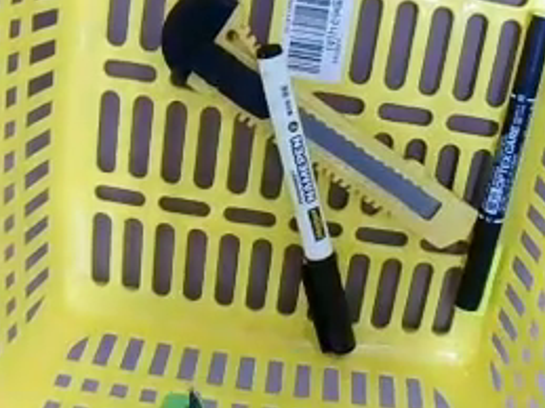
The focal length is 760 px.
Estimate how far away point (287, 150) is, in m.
0.28
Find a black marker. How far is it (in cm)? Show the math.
Pixel: (493, 202)
Opposite edges: (465, 310), (544, 17)
Size in the image = √((544 - 465)² + (310 - 17)²) = 303 px
Real size ≈ 12.9 cm
Depth = focal length × real size / size in the image = 760 × 12.9 / 303 = 32.4 cm
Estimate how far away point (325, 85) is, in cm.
29.3
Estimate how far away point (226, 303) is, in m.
0.32
